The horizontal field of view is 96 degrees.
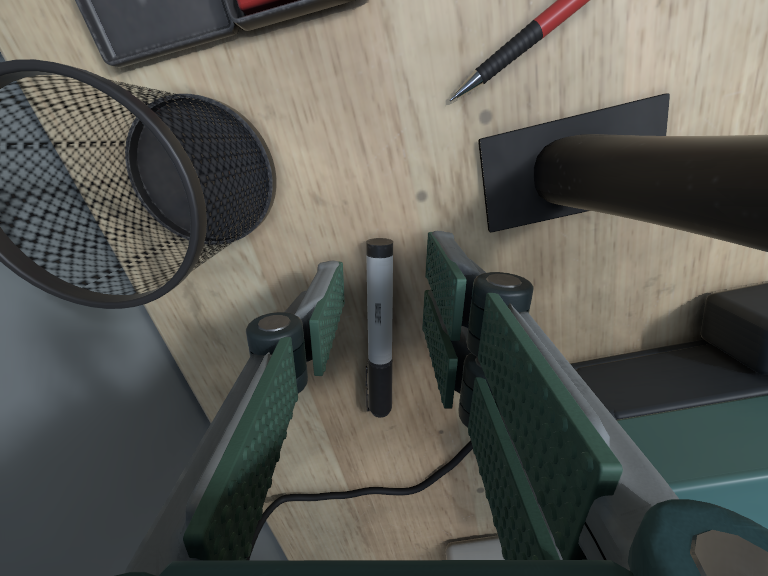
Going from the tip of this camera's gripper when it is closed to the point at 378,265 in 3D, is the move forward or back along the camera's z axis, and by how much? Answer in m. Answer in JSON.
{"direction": "forward", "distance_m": 0.037}

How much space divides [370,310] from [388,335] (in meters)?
0.022

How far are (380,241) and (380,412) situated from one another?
0.129 meters

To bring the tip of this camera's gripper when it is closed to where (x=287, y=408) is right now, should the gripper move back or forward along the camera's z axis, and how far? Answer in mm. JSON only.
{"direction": "back", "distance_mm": 64}

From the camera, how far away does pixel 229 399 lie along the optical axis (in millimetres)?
99

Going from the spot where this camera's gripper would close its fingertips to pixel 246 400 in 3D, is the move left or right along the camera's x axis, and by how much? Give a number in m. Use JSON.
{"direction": "left", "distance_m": 0.036}

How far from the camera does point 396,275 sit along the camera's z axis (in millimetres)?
233

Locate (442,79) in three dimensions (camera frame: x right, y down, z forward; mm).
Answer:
(32, -113, 188)

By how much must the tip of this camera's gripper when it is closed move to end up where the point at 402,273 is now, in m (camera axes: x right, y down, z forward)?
(0.012, -0.016, 0.057)

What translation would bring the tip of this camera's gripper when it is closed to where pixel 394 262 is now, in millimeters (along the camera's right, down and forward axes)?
(7, -23, 54)

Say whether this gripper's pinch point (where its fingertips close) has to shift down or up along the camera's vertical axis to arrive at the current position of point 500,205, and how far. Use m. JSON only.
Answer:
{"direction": "up", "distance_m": 0.057}

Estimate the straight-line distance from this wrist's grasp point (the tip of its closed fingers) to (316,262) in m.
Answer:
0.074

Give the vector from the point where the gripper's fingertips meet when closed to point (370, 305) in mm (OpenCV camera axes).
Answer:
(-9, 5, 51)

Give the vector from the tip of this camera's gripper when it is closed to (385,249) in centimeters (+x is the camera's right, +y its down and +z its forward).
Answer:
(0.1, -3.0, 3.4)

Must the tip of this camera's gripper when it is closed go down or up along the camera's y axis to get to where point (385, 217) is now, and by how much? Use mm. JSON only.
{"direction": "up", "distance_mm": 51}

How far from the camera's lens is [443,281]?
0.477ft

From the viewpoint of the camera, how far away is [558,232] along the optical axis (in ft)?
0.728

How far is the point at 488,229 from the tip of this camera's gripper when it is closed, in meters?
0.090

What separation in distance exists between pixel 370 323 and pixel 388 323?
0.040ft

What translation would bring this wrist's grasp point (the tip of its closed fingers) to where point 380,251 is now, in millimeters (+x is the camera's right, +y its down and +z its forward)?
(-2, -29, 33)
